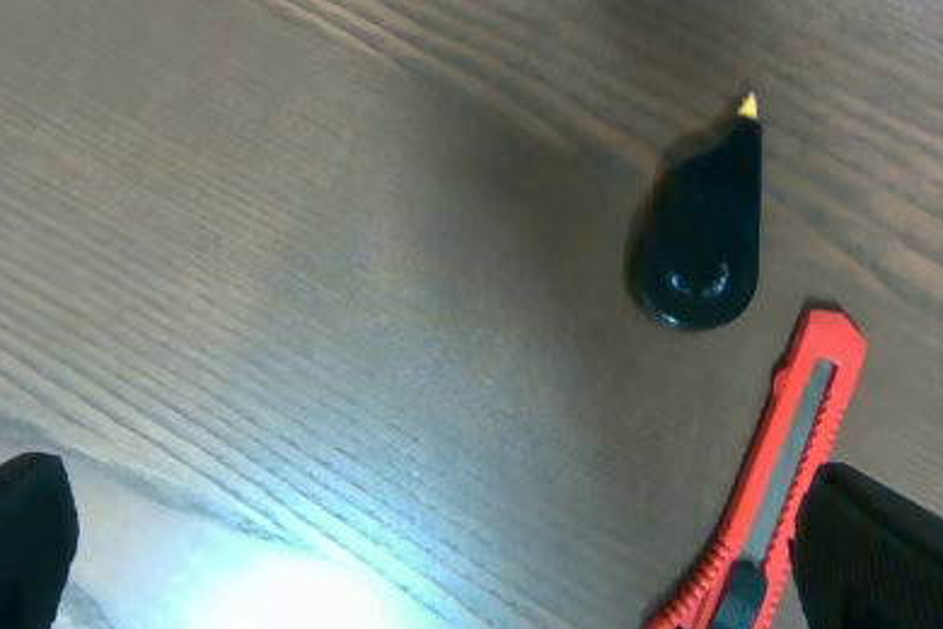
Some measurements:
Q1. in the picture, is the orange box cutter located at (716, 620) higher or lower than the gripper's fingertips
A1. lower

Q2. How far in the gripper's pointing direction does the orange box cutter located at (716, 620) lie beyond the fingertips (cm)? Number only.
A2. 11.4

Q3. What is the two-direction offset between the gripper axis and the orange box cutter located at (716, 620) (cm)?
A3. 10.2 right and 17.3 down

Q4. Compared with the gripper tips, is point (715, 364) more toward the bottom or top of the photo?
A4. top

